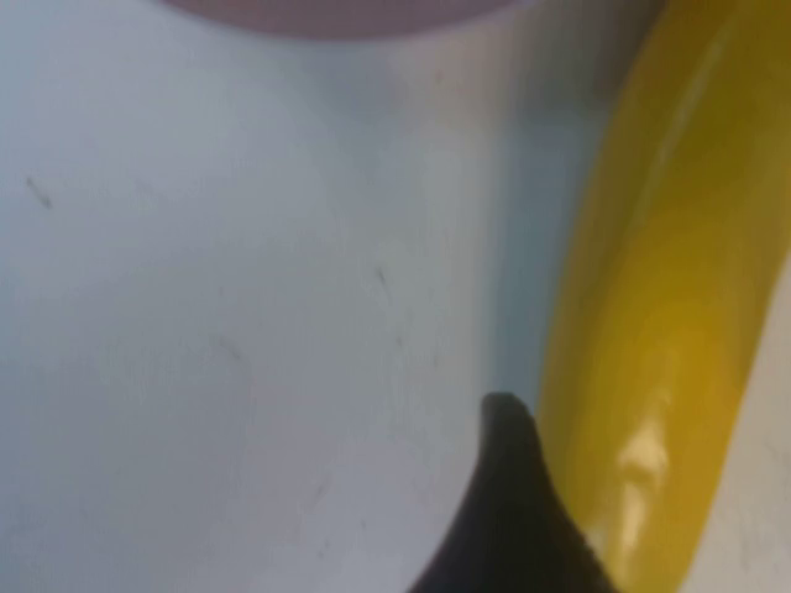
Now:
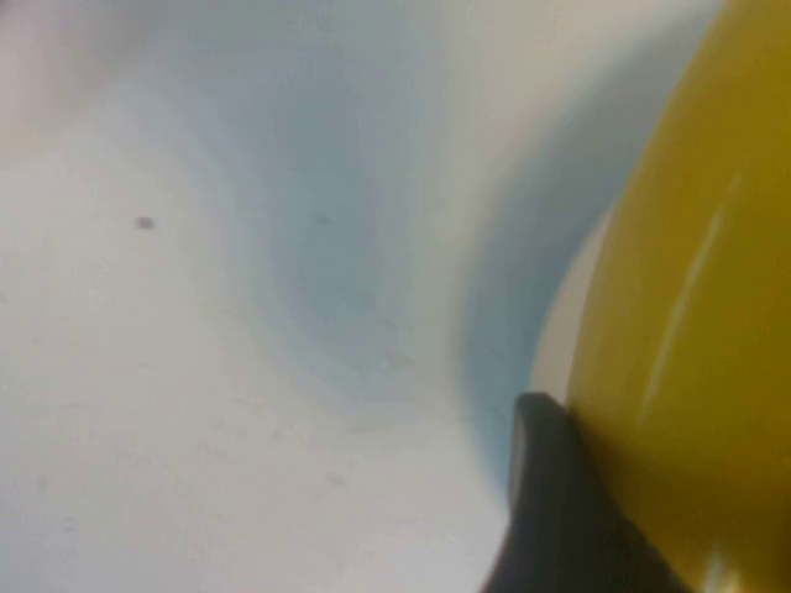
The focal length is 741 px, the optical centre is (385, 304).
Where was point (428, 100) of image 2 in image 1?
out of view
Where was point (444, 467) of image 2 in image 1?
out of view
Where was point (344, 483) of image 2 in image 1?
out of view
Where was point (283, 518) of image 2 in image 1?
out of view
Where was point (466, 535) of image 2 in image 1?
out of view
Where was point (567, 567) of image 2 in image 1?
on the gripper
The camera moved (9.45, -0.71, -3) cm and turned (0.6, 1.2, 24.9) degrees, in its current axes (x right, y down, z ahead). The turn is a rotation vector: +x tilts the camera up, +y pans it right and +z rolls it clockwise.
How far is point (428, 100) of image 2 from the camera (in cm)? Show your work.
In image 1: out of view, so can't triangulate
Estimated depth: about 18.5 cm
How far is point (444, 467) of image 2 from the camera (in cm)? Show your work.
In image 1: out of view, so can't triangulate
Estimated depth: about 21.0 cm
